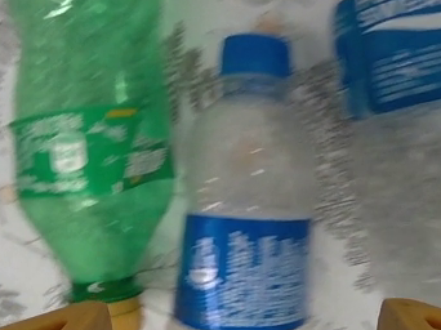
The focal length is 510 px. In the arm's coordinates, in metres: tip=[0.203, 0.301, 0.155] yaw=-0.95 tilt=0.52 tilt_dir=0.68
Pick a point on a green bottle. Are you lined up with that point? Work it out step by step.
Green bottle: pixel (87, 105)
Spot straight below the gripper: (253, 253)
Error right in the image ≈ -0.060 m
Error up in the image ≈ 0.053 m
Image right, in the arm's axes = (cos(yaw), sin(yaw)) = (cos(-0.95), sin(-0.95)) = (0.582, -0.813)
Image up, in the arm's axes = (-sin(yaw), cos(yaw)) = (0.813, 0.582)
Move = error right × image right + error up × image up = -0.060 × (0.582, -0.813) + 0.053 × (0.813, 0.582) = (0.008, 0.080) m
Target = tip + move = (0.203, 0.301) + (0.008, 0.080) = (0.211, 0.381) m
Length of the move = √(0.008² + 0.080²) = 0.080 m
Lined up (within 0.02 m)? 0.080 ≥ 0.02, so no
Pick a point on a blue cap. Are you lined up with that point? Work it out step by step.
Blue cap: pixel (256, 55)
Spot straight below the gripper: (253, 253)
Error right in the image ≈ 0.002 m
Error up in the image ≈ 0.075 m
Image right, in the arm's axes = (cos(yaw), sin(yaw)) = (cos(-0.95), sin(-0.95)) = (0.582, -0.813)
Image up, in the arm's axes = (-sin(yaw), cos(yaw)) = (0.813, 0.582)
Move = error right × image right + error up × image up = 0.002 × (0.582, -0.813) + 0.075 × (0.813, 0.582) = (0.062, 0.042) m
Target = tip + move = (0.203, 0.301) + (0.062, 0.042) = (0.265, 0.343) m
Length of the move = √(0.062² + 0.042²) = 0.075 m
Lined up (within 0.02 m)? 0.075 ≥ 0.02, so no
